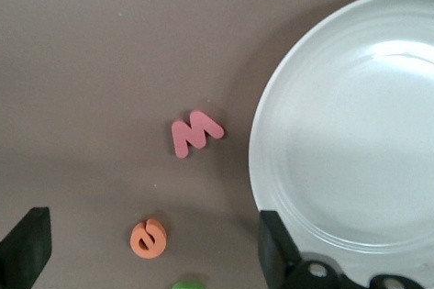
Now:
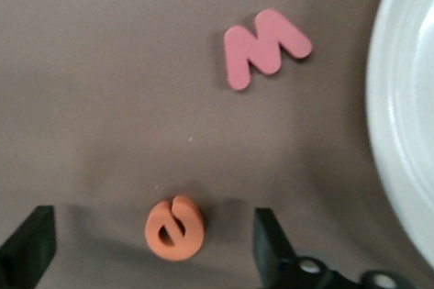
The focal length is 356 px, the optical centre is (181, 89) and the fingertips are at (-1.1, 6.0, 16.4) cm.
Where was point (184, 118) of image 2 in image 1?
[150, 173]
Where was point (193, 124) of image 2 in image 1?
[156, 176]
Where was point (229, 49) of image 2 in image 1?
[175, 134]
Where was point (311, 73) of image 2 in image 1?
[226, 145]
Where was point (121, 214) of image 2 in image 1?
[114, 231]
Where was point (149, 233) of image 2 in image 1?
[132, 242]
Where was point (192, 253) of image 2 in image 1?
[159, 253]
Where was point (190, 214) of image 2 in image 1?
[157, 230]
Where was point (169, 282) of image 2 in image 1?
[146, 270]
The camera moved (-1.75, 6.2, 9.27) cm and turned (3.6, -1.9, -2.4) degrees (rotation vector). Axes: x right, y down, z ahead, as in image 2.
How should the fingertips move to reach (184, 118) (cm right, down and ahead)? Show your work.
In image 1: (150, 173)
Lens distortion: small
With the camera's turn undone = (150, 173) rotated by (-3.6, 1.9, 2.4) degrees = (157, 196)
Parallax in y = 196 − 118 = 78 px
Pixels from centre = 196 − 89 = 107 px
Depth = (focal length × move down − pixels from centre × move ahead) / parallax = (356 × 6.2 − 107 × 9.27) / 78 = (2207.2 − 991.89) / 78 = 1215.31 / 78 = 15.6 cm
Right of the camera = (x − centre x) × depth / focal length = (184 − 181) × 15.6 / 356 = 0.1 cm
Down from the camera = (y − centre y) × depth / focal length = (118 − 89) × 15.6 / 356 = 1.3 cm
From the fingertips = (right, down, depth) − fingertips = (0.1, 1.3, 15.6) − (-1.1, 6.0, 16.4) = (1.2, -4.7, -0.8) cm
If I closed now, would that point be between the fingertips? no
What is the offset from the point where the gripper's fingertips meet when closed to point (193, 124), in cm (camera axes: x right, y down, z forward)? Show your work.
In image 1: (156, 176)
Lens distortion: small
With the camera's turn undone = (156, 176) rotated by (-3.6, 1.9, 2.4) degrees = (163, 199)
Parallax in y = 199 − 124 = 75 px
Pixels from centre = 199 − 89 = 110 px
Depth = (focal length × move down − pixels from centre × move ahead) / parallax = (356 × 6.2 − 110 × 9.27) / 75 = (2207.2 − 1019.7) / 75 = 1187.5 / 75 = 15.8 cm
Right of the camera = (x − centre x) × depth / focal length = (193 − 181) × 15.8 / 356 = 0.5 cm
Down from the camera = (y − centre y) × depth / focal length = (124 − 89) × 15.8 / 356 = 1.6 cm
From the fingertips = (right, down, depth) − fingertips = (0.5, 1.6, 15.8) − (-1.1, 6.0, 16.4) = (1.6, -4.4, -0.6) cm
If I closed now, would that point be between the fingertips? no
